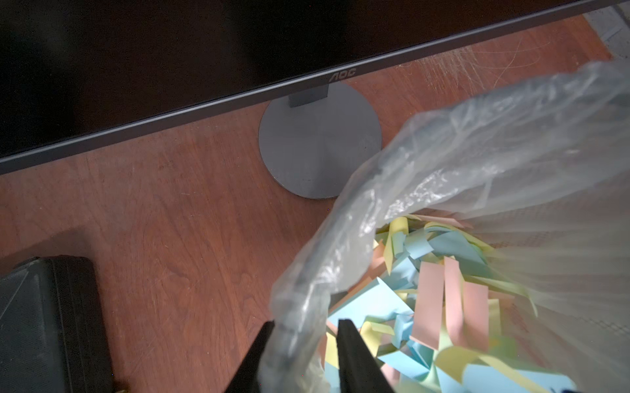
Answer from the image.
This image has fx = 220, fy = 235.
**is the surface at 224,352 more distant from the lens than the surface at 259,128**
No

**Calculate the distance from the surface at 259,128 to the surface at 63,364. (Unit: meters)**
0.350 m

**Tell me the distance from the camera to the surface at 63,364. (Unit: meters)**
0.240 m

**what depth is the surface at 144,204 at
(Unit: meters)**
0.330 m

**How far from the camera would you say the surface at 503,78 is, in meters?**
0.382 m

